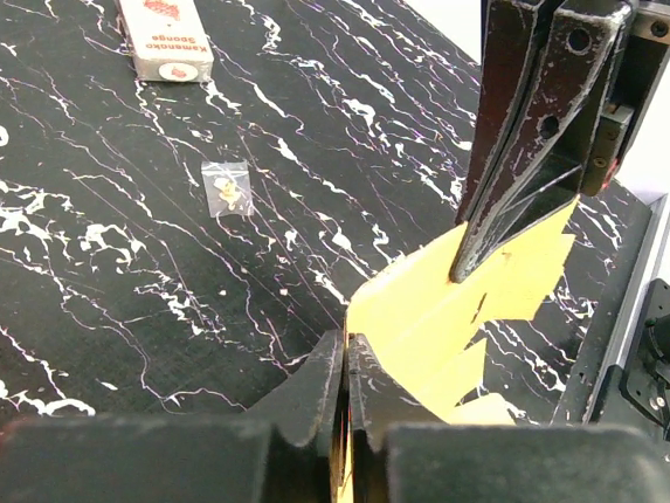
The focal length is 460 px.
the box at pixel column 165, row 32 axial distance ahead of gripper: 37 cm
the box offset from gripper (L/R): left by 17 cm
